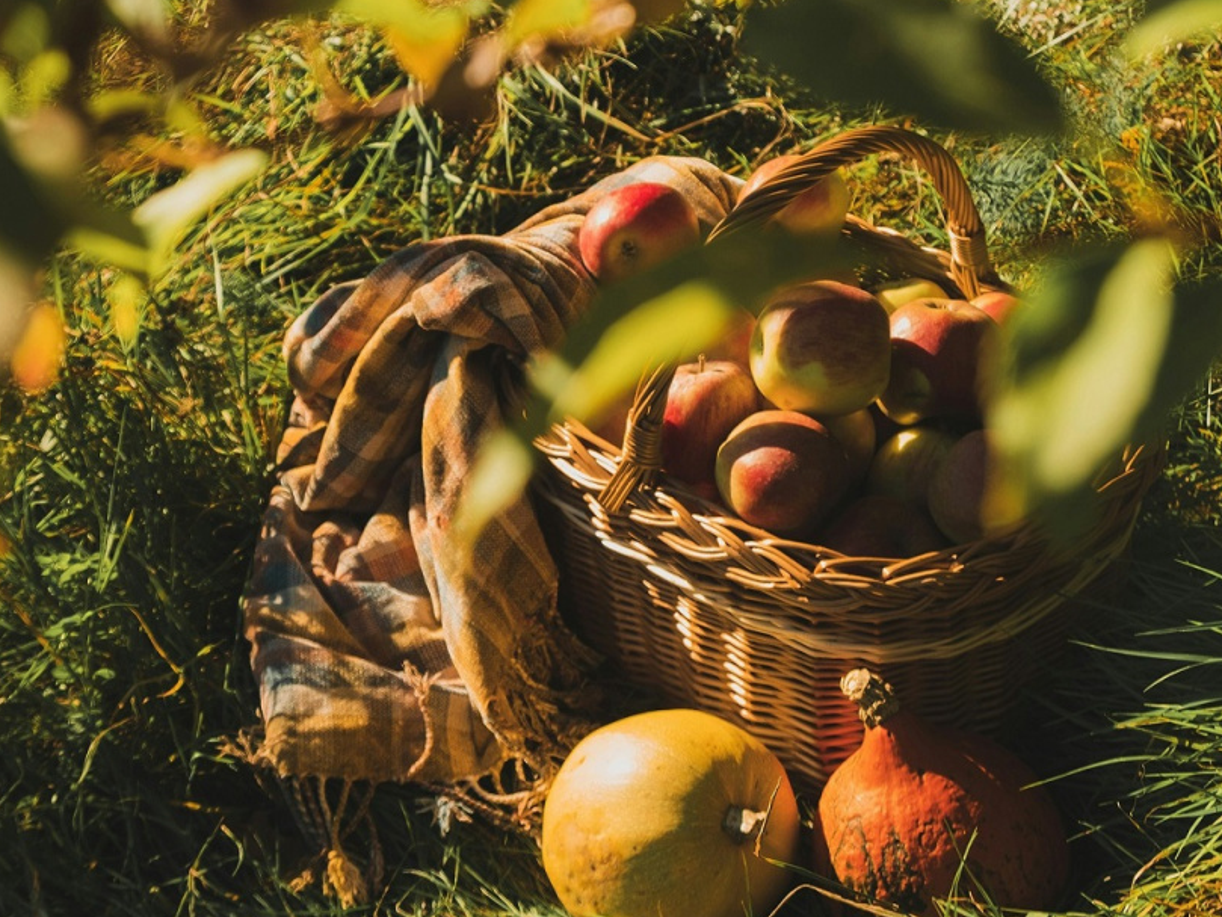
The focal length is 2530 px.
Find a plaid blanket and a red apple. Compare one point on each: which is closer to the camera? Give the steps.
Plaid blanket: pixel (384, 524), depth: about 169.6 cm
Red apple: pixel (820, 349), depth: about 151.1 cm
Comparison: 151.1 < 169.6
Closer: red apple
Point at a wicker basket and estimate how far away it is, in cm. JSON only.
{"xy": [795, 591], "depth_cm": 145.2}
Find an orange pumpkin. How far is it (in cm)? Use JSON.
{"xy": [935, 813], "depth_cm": 143.5}
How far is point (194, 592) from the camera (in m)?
1.703
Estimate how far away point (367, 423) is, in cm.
169.6
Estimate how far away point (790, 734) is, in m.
1.571
